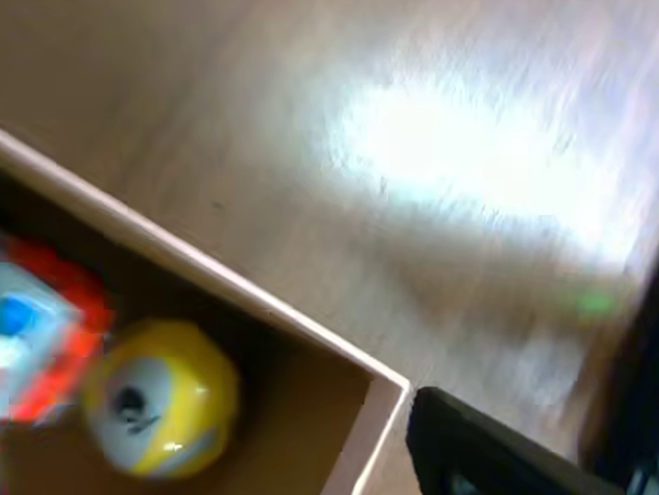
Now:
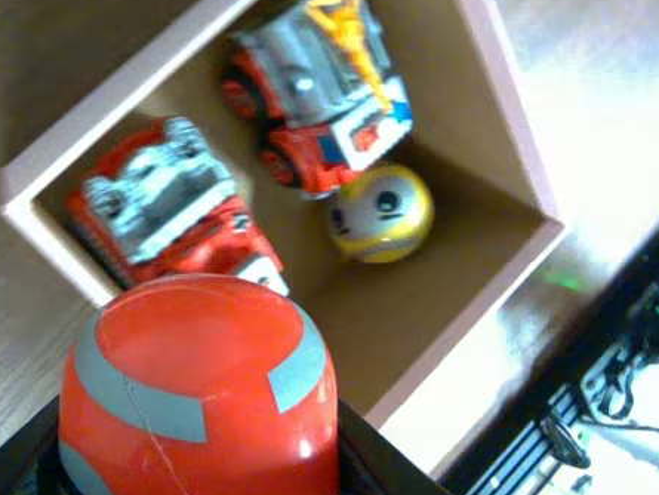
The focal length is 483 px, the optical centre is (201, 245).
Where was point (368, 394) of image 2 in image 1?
out of view
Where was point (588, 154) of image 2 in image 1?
[523, 147]
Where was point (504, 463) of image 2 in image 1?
out of view
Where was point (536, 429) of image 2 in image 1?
out of view
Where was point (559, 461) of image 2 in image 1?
out of view
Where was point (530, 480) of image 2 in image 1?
out of view
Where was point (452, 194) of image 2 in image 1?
[275, 327]
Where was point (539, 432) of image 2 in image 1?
out of view
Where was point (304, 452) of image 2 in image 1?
moved
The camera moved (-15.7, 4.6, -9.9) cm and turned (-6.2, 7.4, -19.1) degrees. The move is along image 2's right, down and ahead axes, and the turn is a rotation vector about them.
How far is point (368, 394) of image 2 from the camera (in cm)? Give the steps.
In image 1: out of view, so can't triangulate
Depth by eye: about 24.3 cm
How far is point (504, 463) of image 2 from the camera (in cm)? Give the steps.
In image 1: out of view, so can't triangulate
Depth by eye: about 42.0 cm
